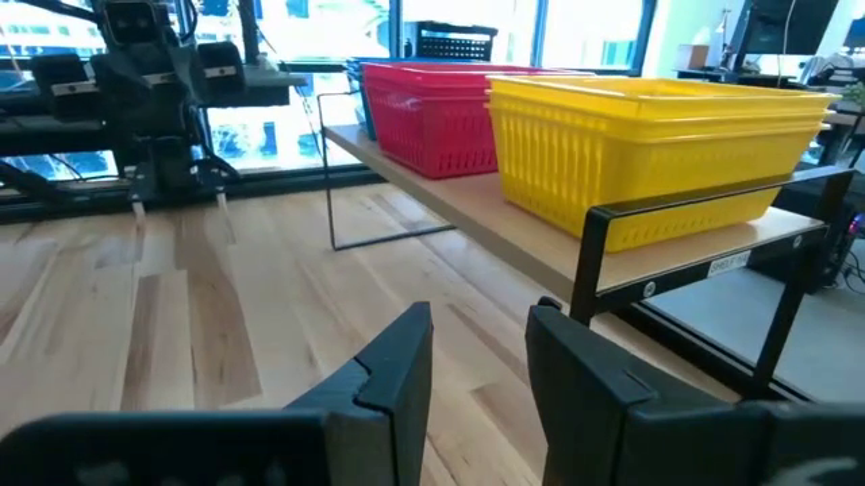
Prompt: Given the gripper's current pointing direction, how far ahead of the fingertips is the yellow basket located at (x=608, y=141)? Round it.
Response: The yellow basket located at (x=608, y=141) is 4 inches ahead.

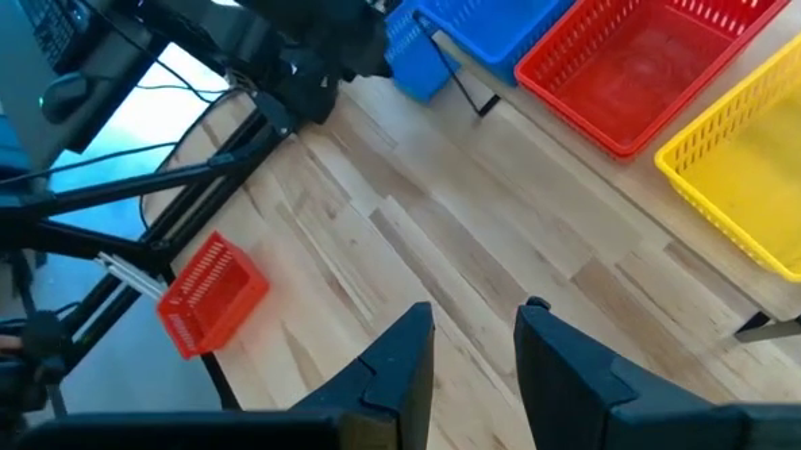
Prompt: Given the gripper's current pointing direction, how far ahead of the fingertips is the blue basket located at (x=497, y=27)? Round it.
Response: The blue basket located at (x=497, y=27) is 15 inches ahead.

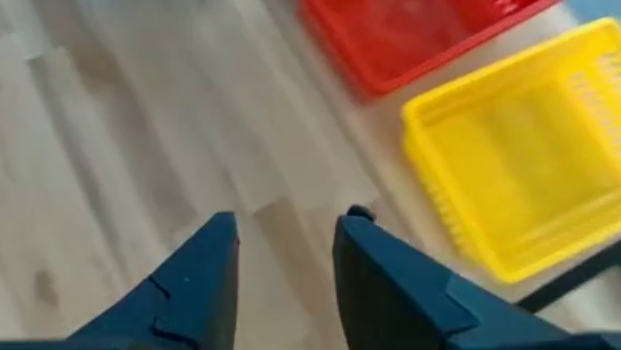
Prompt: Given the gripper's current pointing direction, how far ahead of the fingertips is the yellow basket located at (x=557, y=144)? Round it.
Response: The yellow basket located at (x=557, y=144) is 9 inches ahead.

